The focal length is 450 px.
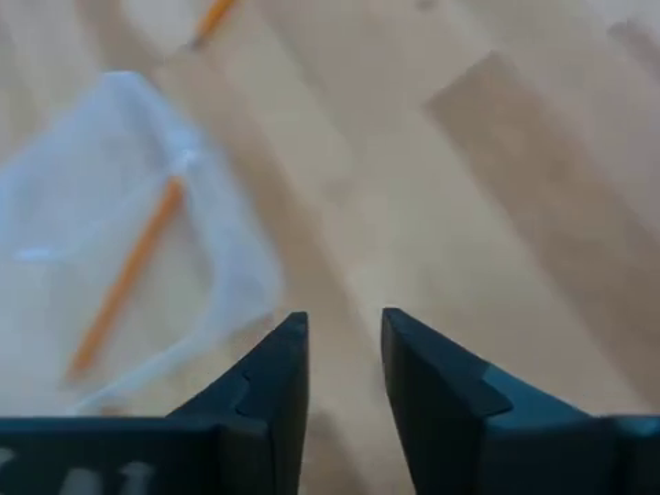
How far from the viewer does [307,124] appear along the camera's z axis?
0.889 feet

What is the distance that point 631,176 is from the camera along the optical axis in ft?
0.701

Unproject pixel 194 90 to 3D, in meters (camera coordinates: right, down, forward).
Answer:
(-0.094, -0.109, 0.303)

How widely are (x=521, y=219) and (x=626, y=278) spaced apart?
0.168ft

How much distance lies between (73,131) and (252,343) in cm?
22.7

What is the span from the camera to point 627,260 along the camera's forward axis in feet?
0.686

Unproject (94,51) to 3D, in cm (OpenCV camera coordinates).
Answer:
(-18.7, -15.5, 34.1)

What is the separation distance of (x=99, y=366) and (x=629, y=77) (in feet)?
1.148

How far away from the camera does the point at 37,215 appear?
33.6cm

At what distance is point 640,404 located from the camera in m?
0.200

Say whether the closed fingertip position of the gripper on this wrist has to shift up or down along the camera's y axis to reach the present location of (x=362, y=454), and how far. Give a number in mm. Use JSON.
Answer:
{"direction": "down", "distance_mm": 88}

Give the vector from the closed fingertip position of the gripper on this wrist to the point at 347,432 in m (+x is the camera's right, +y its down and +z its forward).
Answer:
(0.006, 0.079, 0.128)

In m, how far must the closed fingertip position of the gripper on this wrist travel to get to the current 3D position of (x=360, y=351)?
0.137

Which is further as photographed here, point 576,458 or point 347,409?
point 347,409

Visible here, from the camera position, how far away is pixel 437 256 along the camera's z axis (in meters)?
0.236

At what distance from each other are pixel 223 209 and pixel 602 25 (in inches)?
8.87

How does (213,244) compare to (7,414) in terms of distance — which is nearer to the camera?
(213,244)

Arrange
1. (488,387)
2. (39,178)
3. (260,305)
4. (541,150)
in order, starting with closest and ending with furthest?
(488,387) < (541,150) < (260,305) < (39,178)

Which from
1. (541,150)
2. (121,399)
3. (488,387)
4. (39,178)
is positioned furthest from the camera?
(39,178)

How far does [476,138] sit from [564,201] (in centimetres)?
5.3

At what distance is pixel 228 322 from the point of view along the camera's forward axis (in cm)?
26.9

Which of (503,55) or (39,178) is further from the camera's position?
(39,178)

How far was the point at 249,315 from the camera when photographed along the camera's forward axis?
26.5 centimetres

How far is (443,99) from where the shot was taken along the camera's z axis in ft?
0.809

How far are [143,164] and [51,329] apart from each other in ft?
0.464

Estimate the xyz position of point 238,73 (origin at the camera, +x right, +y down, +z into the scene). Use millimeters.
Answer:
(-61, -115, 293)

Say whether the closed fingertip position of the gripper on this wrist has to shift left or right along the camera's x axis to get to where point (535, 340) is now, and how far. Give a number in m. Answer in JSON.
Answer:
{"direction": "right", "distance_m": 0.094}
